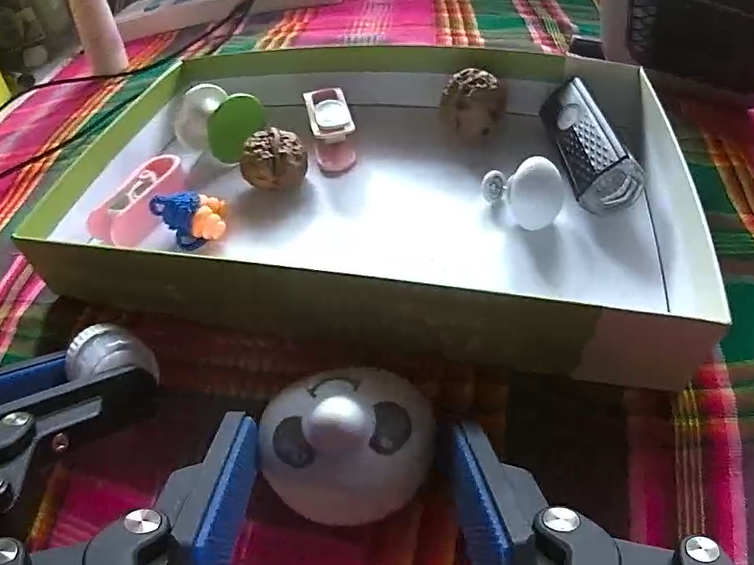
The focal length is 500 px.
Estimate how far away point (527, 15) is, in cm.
31.8
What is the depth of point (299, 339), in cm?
15.6
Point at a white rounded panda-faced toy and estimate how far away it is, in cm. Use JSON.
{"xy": [347, 442], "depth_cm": 11.2}
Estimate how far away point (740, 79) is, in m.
0.188
